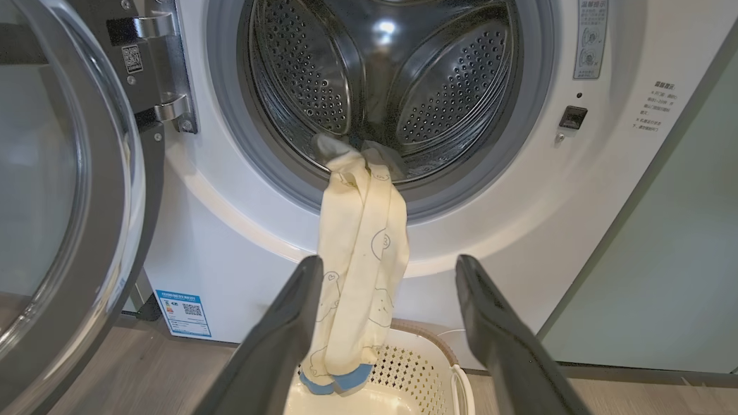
(1) Which is further off, pixel (x=63, y=341) or pixel (x=577, y=264)? Tell me briefly.
Solution: Looking at pixel (x=63, y=341) and pixel (x=577, y=264), the one further back is pixel (x=577, y=264).
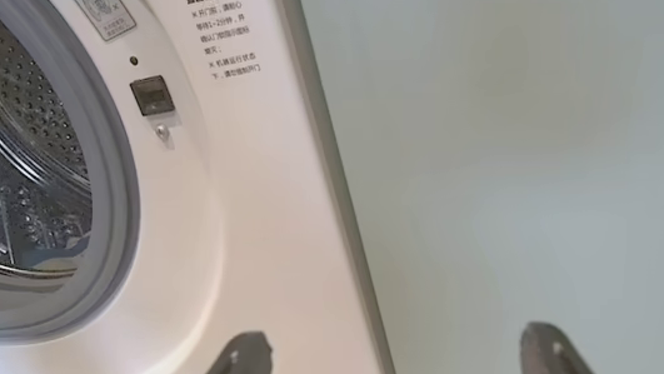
(2) Which is further off, pixel (x=68, y=187) or pixel (x=344, y=300)? Tell me briefly.
Solution: Looking at pixel (x=68, y=187) and pixel (x=344, y=300), the one further back is pixel (x=68, y=187).
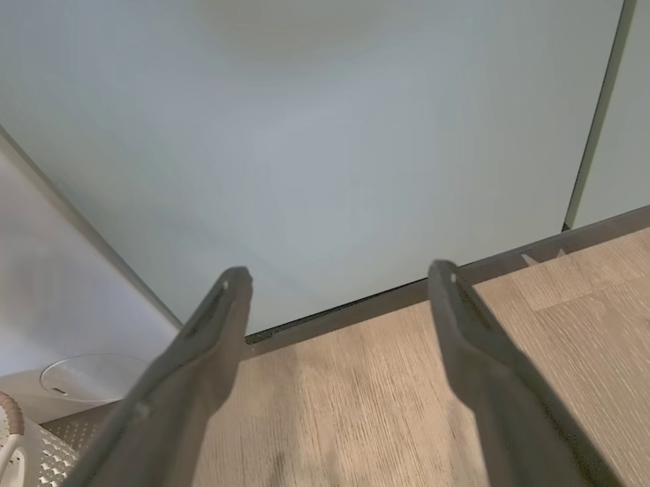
(3) Which is further off, pixel (x=585, y=102) or pixel (x=238, y=317)? Tell me briefly.
Solution: Looking at pixel (x=585, y=102) and pixel (x=238, y=317), the one further back is pixel (x=585, y=102).
